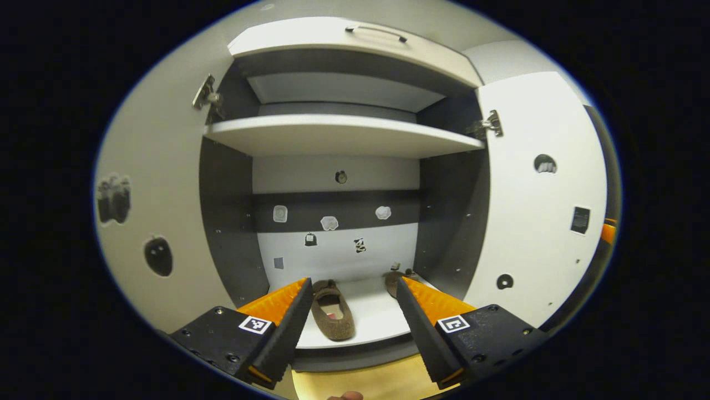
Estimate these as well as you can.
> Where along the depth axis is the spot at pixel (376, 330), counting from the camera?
29 centimetres
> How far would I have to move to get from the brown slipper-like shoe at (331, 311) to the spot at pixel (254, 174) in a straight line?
42 centimetres
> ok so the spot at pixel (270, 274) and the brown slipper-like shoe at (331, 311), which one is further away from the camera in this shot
The spot at pixel (270, 274)
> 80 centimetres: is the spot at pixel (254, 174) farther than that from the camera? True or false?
False
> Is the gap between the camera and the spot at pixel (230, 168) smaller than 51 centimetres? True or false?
True
